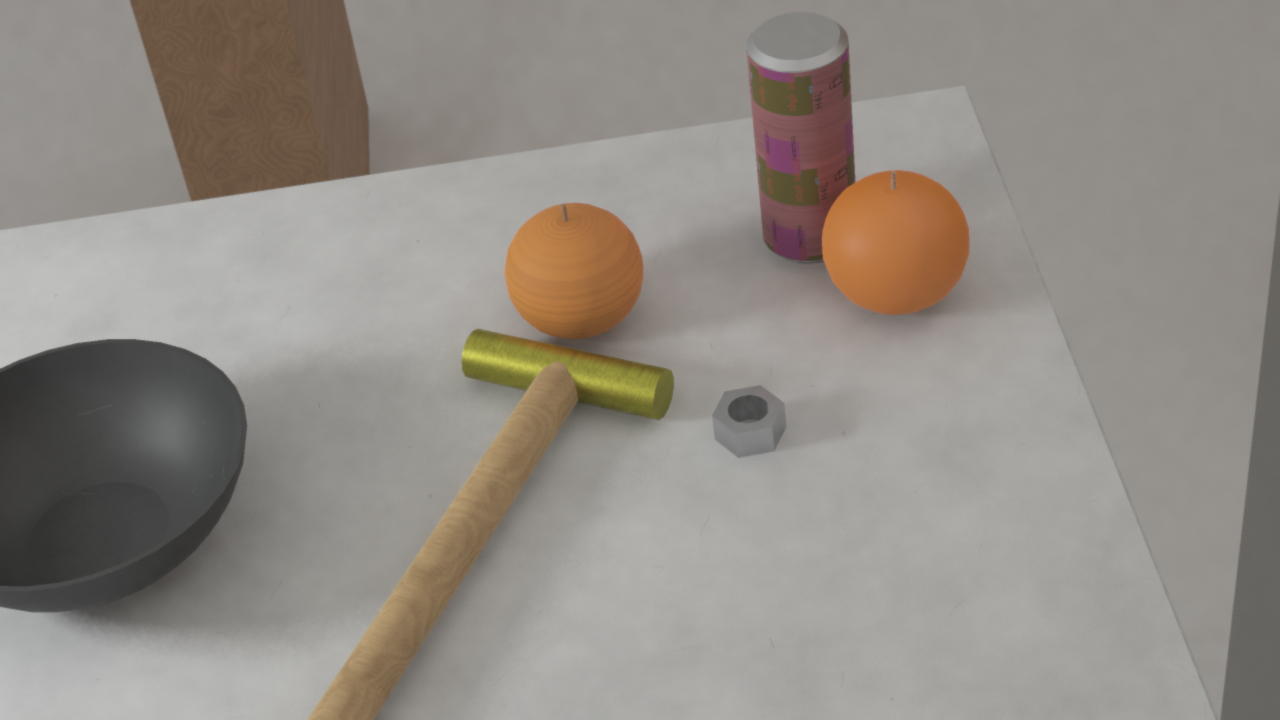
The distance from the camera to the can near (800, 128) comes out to 112.0 cm.
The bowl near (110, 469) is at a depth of 111.2 cm.
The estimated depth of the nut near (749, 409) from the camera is 109.2 cm.
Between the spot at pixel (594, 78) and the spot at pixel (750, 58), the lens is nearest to the spot at pixel (750, 58).
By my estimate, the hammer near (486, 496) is 104.1 cm from the camera.
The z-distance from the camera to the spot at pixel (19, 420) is 110.8 cm.
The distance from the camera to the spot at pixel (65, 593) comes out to 98.5 cm.
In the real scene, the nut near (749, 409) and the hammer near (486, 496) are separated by 14.6 cm, point to point.
